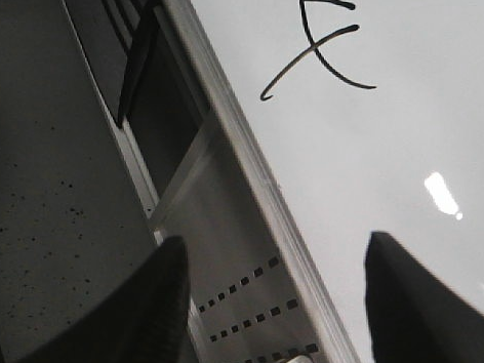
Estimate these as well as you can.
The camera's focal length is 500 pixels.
Move the jaws to point at the whiteboard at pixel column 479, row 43: how far each way (millimetres)? No need to be exact.
The offset is 118 millimeters to the right and 16 millimeters up.
What's the forward offset of the whiteboard from the fingertips along the tool axis (millimetres)? No need to be exact.
The whiteboard: 199 millimeters.
